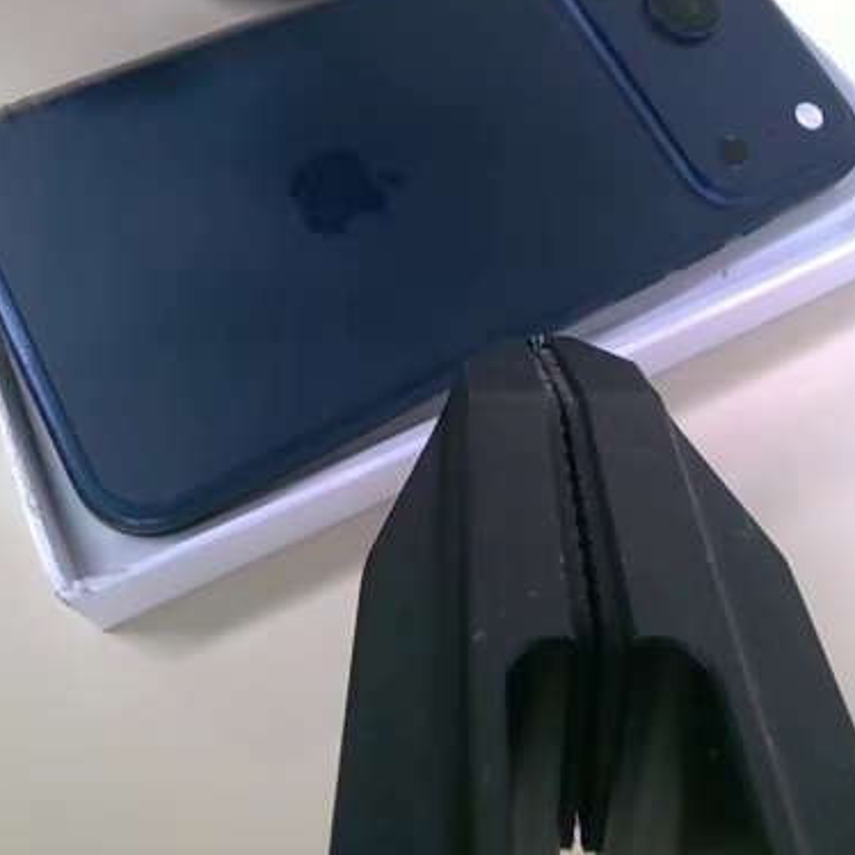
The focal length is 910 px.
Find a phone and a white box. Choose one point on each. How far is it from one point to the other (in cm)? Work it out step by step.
Phone: at (552, 67), depth ≈ 17.5 cm
White box: at (110, 574), depth ≈ 13.6 cm
Difference in the image plane ≈ 11.2 cm
Depth difference = 17.5 - 13.6 = 3.9 cm
Straight-line distance = √(difference in the image plane² + depth difference²) = √(11.2² + 3.9²) = 11.9 cm
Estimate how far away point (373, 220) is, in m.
0.155
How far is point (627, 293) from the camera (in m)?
0.159
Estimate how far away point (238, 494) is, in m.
0.135
